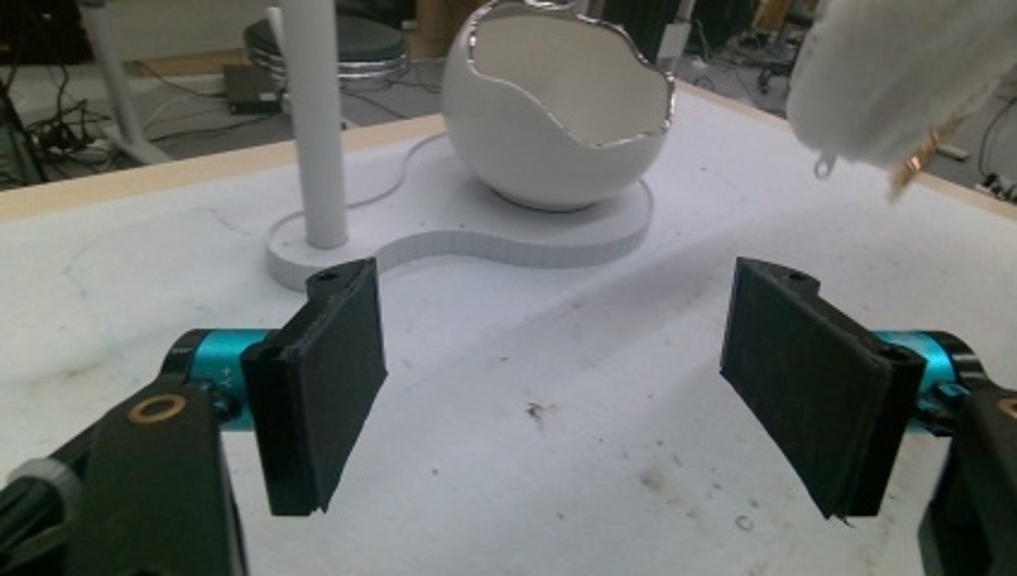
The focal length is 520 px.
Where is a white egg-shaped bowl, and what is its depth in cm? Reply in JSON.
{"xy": [552, 118], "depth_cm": 25.2}
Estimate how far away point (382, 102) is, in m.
2.15
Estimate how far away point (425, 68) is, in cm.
258.2
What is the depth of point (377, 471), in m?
0.18
